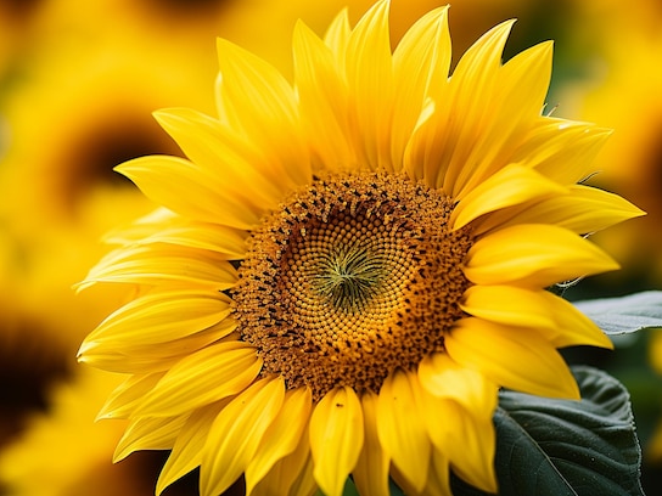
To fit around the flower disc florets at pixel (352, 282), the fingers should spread 7 cm.
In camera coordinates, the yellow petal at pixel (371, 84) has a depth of 50 cm.
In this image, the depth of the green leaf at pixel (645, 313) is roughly 51 cm.
